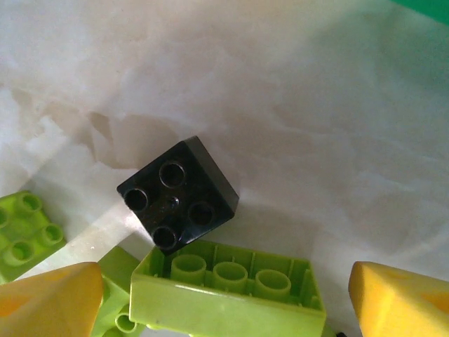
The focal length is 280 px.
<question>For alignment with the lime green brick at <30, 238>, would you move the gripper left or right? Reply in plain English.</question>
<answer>Compared with the jaws, the lime green brick at <30, 238> is off to the left.</answer>
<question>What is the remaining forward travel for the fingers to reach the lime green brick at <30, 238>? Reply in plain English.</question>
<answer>In the pointing direction, the distance still to close between the jaws and the lime green brick at <30, 238> is 0.022 meters.</answer>
